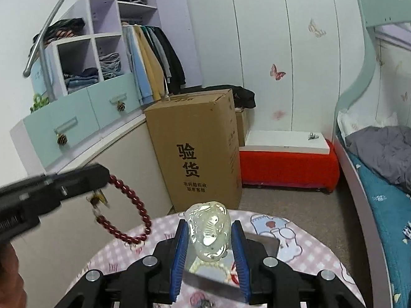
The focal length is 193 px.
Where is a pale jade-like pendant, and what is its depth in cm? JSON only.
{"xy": [209, 230], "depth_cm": 12.7}
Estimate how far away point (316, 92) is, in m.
1.215
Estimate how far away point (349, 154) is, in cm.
103.0
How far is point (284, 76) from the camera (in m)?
1.237
